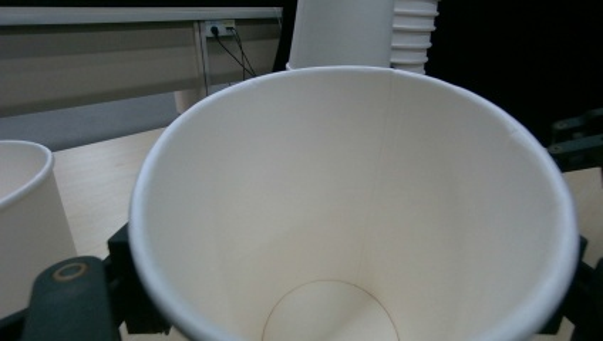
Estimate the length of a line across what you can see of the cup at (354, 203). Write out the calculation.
Actual size ≈ 8.6 cm
Edges: (131, 203), (572, 203)
Apparent size = 572 − 131 = 441 px
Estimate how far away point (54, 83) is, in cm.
130.6
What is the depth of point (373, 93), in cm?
10.0
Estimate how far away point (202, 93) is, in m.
1.702
